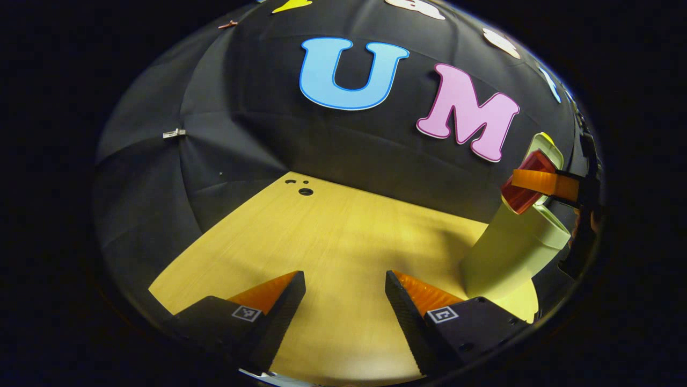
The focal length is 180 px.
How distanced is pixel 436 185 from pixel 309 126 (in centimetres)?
50.8

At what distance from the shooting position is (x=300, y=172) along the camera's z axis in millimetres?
672

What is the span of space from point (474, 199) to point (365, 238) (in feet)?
1.547

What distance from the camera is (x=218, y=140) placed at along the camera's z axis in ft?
1.683

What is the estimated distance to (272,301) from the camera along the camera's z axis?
0.091 metres

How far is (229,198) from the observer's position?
2.090 ft

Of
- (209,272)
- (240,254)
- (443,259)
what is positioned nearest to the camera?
(209,272)

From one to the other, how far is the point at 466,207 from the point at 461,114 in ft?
1.328

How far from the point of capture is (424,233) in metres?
0.525

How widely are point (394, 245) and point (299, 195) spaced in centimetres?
36.2

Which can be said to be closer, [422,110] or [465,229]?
[422,110]

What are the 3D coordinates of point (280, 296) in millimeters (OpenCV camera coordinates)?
(-45, 80, 99)

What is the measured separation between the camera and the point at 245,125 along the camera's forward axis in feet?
1.763

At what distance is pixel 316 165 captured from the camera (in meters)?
0.631

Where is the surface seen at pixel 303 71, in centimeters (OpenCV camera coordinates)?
(-13.1, -46.5, 39.7)

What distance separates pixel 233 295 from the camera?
22.3cm

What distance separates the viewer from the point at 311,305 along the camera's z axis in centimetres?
25.8

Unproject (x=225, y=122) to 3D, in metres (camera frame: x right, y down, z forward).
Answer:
(-0.473, -0.345, 0.501)

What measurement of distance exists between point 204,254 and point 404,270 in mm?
483

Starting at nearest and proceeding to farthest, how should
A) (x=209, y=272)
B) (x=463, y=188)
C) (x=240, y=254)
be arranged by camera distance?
(x=209, y=272) < (x=240, y=254) < (x=463, y=188)

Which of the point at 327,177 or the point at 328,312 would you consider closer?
the point at 328,312

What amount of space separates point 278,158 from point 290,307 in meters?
0.644
